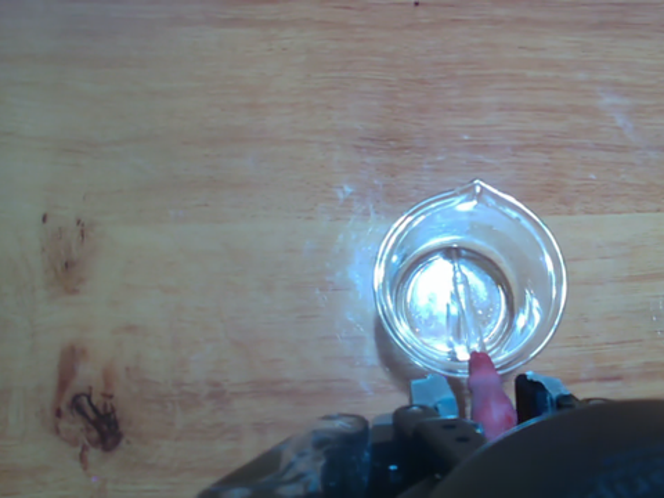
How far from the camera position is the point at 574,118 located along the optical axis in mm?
327

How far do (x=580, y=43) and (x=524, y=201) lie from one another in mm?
94

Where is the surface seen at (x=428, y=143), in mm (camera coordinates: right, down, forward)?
(52, -57, 334)

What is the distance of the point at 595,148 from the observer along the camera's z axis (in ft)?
1.06

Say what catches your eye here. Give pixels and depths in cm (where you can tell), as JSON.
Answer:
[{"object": "wooden table", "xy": [172, 165], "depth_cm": 34.8}, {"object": "small clear beaker", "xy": [471, 282]}, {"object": "dropper", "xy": [479, 379], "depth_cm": 20.7}]

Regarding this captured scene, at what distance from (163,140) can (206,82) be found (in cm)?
4.0

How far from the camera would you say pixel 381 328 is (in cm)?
31.9

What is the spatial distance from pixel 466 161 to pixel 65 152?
21.9 centimetres

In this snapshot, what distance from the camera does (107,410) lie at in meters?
0.33

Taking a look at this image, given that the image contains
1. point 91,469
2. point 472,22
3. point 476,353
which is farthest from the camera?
point 472,22

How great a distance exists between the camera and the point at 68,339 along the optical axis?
33.7 cm

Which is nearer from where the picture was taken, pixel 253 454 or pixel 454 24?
pixel 253 454

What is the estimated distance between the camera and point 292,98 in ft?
1.14

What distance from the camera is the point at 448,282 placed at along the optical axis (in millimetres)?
319

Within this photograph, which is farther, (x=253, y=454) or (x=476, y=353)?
(x=253, y=454)

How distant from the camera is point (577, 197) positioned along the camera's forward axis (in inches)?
12.56

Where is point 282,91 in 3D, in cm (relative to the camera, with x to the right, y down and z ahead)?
(-2.7, -8.7, 34.9)

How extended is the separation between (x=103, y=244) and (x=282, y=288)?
0.10m
